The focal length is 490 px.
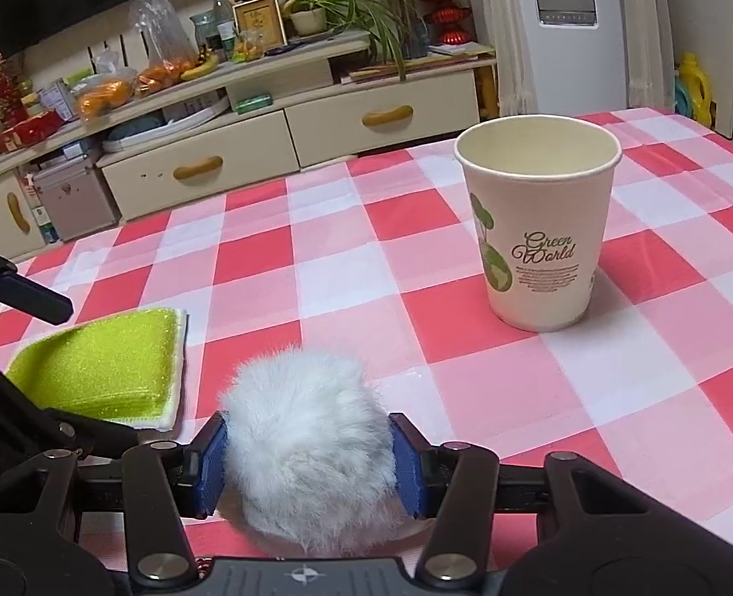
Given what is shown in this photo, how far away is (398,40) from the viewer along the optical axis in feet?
3.82

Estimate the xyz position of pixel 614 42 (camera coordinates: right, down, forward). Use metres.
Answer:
(0.658, -0.649, 1.024)

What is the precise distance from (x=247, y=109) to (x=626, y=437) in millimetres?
1195

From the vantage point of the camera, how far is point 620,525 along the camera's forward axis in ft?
0.20

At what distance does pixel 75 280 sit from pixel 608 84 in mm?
1281

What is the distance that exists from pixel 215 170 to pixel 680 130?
1.09 m

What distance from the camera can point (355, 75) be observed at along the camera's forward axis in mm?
1170

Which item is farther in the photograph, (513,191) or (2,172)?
(2,172)

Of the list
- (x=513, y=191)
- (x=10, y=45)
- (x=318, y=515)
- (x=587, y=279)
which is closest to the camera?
(x=318, y=515)

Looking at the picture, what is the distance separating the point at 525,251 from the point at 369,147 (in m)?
1.14

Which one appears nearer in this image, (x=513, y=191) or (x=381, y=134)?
(x=513, y=191)

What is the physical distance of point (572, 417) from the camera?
0.553 feet

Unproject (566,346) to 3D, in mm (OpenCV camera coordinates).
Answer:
(86, 20, 197)

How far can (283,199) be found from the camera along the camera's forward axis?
14.37 inches

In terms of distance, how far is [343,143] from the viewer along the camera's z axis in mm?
1235

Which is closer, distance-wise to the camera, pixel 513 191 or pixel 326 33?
pixel 513 191

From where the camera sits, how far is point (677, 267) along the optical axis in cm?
22.1

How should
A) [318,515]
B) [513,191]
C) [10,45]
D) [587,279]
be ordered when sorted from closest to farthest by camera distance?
[318,515] → [513,191] → [587,279] → [10,45]

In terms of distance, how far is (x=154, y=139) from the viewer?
1138 mm

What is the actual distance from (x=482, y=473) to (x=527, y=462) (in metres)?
0.09

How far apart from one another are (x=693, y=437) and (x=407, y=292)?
0.15m

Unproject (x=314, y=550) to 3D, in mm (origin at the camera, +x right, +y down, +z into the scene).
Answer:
(-11, 61, 108)

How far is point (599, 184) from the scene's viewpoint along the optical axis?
0.520 ft
